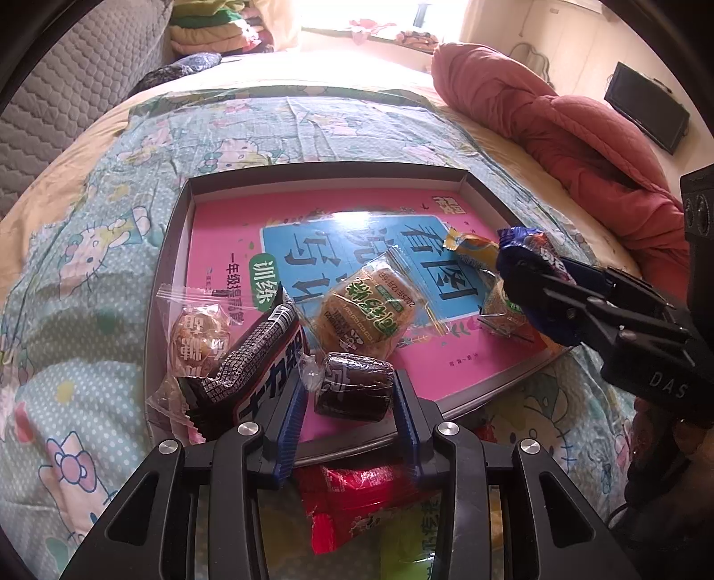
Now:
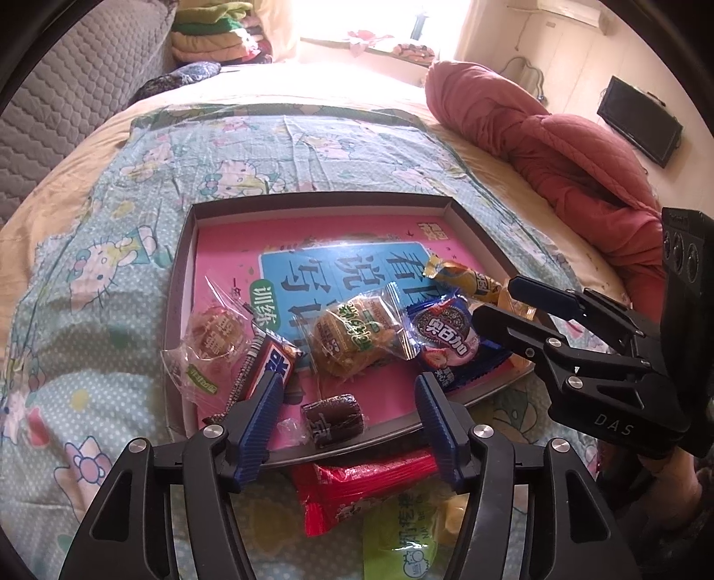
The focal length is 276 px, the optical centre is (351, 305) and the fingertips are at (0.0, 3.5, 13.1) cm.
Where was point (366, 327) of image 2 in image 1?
[386, 307]
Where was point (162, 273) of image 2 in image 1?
[155, 251]
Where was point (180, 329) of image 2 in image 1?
[169, 309]
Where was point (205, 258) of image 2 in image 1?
[201, 234]
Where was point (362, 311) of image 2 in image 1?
[375, 287]
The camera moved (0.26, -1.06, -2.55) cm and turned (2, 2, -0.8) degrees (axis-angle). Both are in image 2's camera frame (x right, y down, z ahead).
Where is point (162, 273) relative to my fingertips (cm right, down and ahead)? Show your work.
Same point in image 1: (155, 251)
Lens distortion: too large to triangulate
Depth by eye ≈ 19.7 cm
Right of the camera ≈ -16.3 cm
Down from the camera ≈ -2.8 cm
Offset = (right, down, depth) − fingertips = (-16.3, -2.8, 19.7) − (0.0, 3.5, 13.1) = (-16.3, -6.3, 6.6) cm
Is that point where the fingertips would close? no
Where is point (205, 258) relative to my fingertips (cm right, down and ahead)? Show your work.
Same point in image 1: (201, 234)
Lens distortion: too large to triangulate
Depth by eye ≈ 21.3 cm
Right of the camera ≈ -12.7 cm
Down from the camera ≈ -4.1 cm
Offset = (right, down, depth) − fingertips = (-12.7, -4.1, 21.3) − (0.0, 3.5, 13.1) = (-12.7, -7.6, 8.2) cm
Is that point where the fingertips would close? no
